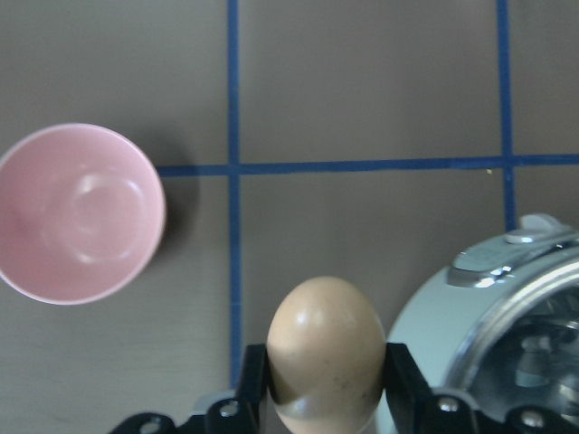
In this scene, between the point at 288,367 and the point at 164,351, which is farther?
the point at 164,351

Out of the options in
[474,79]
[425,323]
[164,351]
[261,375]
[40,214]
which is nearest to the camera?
[261,375]

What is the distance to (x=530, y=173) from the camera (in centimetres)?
37.4

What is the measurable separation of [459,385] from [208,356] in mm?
206

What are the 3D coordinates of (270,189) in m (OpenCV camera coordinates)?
(-0.020, -0.024, 0.369)

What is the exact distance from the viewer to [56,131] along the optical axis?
306 mm

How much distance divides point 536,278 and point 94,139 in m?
0.317

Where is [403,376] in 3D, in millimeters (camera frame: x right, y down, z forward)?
(34, 50, 132)

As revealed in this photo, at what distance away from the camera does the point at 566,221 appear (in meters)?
0.371

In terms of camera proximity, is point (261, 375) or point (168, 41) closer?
point (261, 375)

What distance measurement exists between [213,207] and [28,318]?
0.185 m

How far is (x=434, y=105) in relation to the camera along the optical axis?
0.377m

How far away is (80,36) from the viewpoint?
1.233 feet

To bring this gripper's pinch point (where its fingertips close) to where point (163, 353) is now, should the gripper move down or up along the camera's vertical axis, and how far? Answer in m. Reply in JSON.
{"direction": "down", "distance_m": 0.058}

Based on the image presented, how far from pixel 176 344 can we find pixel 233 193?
0.138 m

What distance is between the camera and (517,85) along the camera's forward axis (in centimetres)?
38.0

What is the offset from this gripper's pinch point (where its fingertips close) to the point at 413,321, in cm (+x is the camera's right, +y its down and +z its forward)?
(8.3, 2.5, 17.0)

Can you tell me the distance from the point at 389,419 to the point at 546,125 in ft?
1.050

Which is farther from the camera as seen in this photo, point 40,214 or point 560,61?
point 560,61

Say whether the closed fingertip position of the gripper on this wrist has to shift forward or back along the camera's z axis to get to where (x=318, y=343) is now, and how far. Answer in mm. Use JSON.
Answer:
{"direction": "back", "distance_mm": 19}

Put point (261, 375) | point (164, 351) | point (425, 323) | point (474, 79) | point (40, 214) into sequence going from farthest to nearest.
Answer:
point (474, 79), point (164, 351), point (40, 214), point (425, 323), point (261, 375)

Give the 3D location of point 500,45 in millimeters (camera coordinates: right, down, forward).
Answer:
(190, -157, 382)

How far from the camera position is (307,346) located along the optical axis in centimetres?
14.2

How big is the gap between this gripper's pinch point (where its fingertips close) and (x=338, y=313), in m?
0.028

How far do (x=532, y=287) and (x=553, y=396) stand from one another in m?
0.130

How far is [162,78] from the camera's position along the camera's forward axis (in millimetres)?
374

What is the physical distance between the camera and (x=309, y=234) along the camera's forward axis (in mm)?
367
